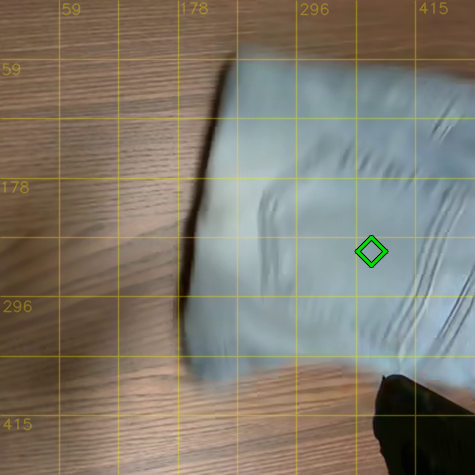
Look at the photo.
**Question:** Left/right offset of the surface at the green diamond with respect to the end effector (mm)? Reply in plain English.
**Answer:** Taken left-right from the claw, the surface at the green diamond is located 159 millimeters to the right.

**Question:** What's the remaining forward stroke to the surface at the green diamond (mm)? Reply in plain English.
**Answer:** The along-axis distance from the fingertips to the surface at the green diamond works out to 236 millimeters.

